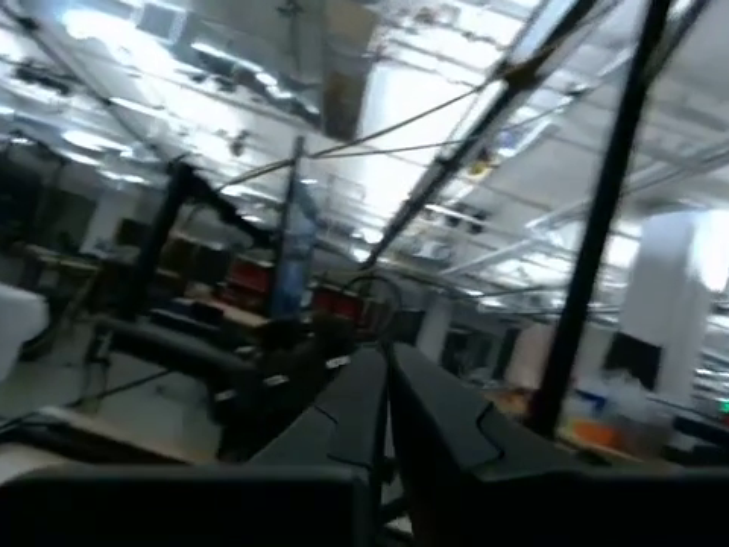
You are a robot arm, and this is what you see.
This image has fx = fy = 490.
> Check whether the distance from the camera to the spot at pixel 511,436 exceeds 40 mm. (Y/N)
Y
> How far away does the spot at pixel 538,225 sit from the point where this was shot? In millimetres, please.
Approximately 4730 mm.
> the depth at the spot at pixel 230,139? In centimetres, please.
468.7 cm or so.
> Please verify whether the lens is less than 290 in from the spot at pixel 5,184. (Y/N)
Y
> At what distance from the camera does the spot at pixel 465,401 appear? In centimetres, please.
About 7.6 cm from the camera.
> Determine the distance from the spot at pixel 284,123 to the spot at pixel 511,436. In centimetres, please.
It comes to 458.4 cm.
